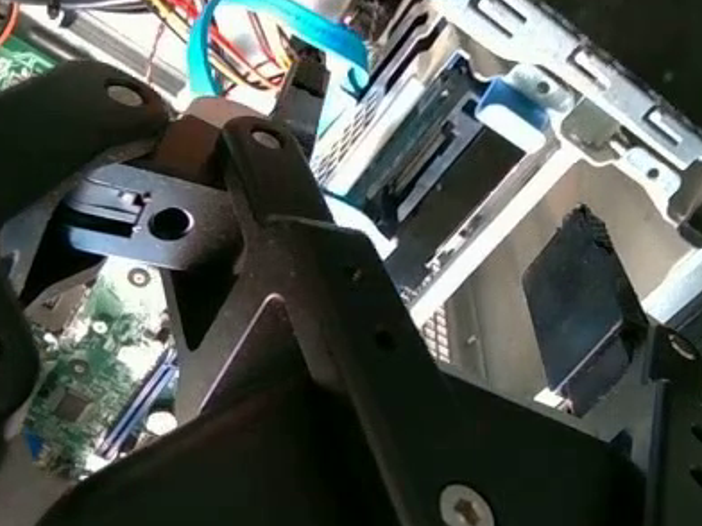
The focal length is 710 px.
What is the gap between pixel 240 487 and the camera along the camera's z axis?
0.222ft

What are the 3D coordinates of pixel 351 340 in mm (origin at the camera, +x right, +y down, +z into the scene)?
(0, 8, 78)

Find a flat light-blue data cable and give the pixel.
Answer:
[280, 6]

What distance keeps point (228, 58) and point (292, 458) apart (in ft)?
0.641

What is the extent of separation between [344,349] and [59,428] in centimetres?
39.8

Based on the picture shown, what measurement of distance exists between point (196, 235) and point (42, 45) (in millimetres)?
239

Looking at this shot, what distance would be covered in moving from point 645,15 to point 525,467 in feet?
0.304

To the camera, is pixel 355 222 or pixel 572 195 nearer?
pixel 355 222

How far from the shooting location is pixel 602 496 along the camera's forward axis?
85 mm

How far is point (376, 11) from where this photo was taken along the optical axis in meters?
0.265

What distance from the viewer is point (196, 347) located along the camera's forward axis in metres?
0.114

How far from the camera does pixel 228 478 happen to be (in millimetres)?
68

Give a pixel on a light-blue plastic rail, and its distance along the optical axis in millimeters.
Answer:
[511,115], 153 millimeters

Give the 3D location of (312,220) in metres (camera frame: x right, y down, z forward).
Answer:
(-0.005, -0.006, 0.097)

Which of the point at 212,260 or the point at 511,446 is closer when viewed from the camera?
the point at 511,446

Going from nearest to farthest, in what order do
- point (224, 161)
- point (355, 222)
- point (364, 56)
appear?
point (224, 161) < point (355, 222) < point (364, 56)

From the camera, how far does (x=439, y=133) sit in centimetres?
16.9

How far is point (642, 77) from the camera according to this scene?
136mm

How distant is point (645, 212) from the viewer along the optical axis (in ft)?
0.732
